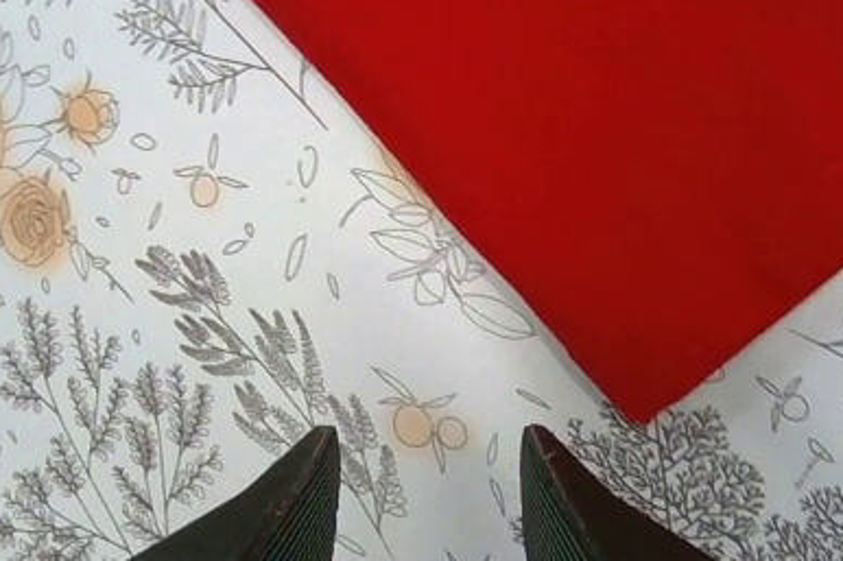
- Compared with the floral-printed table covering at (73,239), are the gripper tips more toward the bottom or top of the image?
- Bottom.
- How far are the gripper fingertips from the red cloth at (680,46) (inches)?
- 4.3 inches.
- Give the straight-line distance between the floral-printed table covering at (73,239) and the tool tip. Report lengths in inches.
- 6.4 inches.
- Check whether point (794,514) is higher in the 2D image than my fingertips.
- No.
